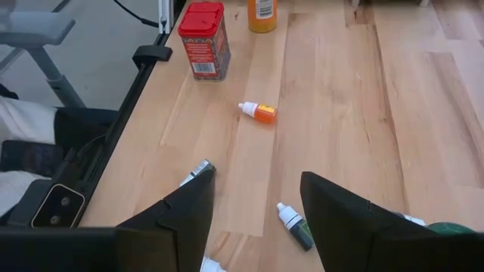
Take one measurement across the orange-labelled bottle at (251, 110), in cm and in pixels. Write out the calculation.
Actual size: about 5.0 cm
Opposite edges: (238, 107), (276, 116)
Apparent size = sqrt((276 - 238)^2 + (116 - 107)^2) = 39 px
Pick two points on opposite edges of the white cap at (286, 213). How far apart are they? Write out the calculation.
Actual size: about 2.4 cm
Opposite edges: (278, 204), (295, 223)
Apparent size = sqrt((295 - 278)^2 + (223 - 204)^2) = 25 px
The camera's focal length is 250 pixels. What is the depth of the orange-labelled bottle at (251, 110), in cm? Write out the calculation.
Depth = focal length * actual size / apparent size = 250 * 5.0 / 39 = 32.1 cm
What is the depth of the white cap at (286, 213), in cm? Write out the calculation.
Depth = focal length * actual size / apparent size = 250 * 2.4 / 25 = 24.0 cm
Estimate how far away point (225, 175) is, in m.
0.274
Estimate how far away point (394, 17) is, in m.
0.390
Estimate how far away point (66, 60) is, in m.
1.686
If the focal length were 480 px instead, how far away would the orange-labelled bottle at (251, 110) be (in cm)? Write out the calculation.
Depth = focal length * actual size / apparent size = 480 * 5.0 / 39 = 61.5 cm
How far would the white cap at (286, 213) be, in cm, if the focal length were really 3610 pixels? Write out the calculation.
Depth = focal length * actual size / apparent size = 3610 * 2.4 / 25 = 346.6 cm
